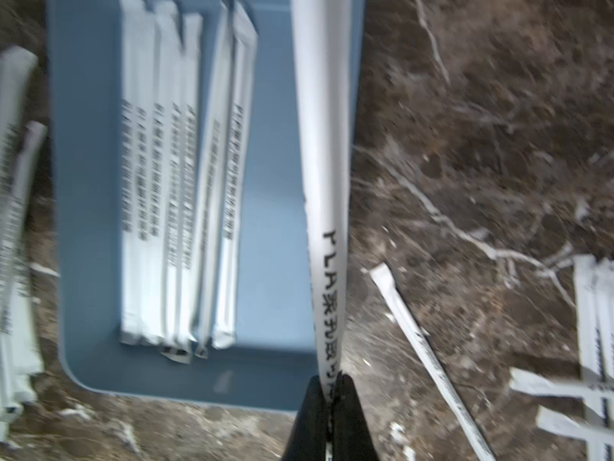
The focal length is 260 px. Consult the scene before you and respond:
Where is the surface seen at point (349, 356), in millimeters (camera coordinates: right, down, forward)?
(36, 96, 207)

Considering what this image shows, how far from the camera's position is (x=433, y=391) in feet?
0.659

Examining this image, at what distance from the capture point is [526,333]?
0.188 meters

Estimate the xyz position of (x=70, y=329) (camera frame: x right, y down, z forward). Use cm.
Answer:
(-16.2, 6.4, 19.0)

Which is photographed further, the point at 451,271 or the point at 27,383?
the point at 27,383

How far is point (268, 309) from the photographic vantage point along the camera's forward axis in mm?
209

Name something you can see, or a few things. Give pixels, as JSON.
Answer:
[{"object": "straw", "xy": [323, 159]}]

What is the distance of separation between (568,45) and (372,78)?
0.139m

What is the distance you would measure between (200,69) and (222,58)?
0.019m

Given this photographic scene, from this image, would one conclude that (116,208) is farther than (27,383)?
No

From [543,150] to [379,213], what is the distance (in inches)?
4.99

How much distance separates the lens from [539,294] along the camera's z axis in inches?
7.28

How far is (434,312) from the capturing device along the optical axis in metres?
0.196

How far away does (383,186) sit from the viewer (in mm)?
194

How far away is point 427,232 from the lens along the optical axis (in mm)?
192

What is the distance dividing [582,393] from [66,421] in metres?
0.432

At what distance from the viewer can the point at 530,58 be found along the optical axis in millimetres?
175
